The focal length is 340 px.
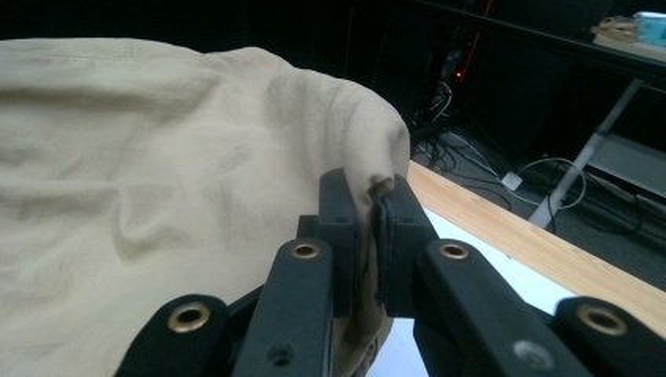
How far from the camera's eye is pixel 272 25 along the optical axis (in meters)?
1.213

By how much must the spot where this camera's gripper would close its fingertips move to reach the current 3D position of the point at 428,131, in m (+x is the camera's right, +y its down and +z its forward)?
(0.482, -0.299, 1.641)

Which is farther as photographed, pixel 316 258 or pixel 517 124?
pixel 517 124

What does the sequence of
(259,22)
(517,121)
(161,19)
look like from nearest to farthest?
(161,19) → (259,22) → (517,121)

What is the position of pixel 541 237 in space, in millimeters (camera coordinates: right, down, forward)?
(240, 57, 391)

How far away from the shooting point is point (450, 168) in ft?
5.455

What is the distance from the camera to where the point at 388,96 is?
1402mm

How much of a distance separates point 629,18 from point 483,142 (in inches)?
33.69

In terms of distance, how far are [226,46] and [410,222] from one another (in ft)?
4.258

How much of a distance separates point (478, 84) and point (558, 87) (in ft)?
1.577

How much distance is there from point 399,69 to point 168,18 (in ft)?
2.682

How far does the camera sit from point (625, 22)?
35.63 inches

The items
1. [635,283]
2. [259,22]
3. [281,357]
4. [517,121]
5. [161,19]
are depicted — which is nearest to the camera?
[281,357]

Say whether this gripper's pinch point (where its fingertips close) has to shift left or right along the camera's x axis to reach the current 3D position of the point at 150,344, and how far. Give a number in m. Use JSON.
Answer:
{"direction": "left", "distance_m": 0.036}

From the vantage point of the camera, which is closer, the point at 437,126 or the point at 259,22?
the point at 259,22

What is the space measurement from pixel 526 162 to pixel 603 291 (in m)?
1.416

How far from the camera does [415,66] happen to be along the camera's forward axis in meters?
1.350

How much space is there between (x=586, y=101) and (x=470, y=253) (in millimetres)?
1589

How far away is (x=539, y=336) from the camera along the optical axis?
0.049m

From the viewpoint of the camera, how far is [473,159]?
1754mm

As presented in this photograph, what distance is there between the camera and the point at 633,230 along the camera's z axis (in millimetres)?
1460

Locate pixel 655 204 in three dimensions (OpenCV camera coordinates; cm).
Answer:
(139.4, 7.3, 146.3)

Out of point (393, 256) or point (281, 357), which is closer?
point (281, 357)

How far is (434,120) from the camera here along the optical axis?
69.63 inches

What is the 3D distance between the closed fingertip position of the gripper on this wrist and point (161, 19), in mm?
1149

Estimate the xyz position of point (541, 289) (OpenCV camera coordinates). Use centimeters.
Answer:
(19.2, 9.3, 31.1)

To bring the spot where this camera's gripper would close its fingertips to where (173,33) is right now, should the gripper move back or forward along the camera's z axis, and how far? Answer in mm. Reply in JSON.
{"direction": "forward", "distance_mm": 946}
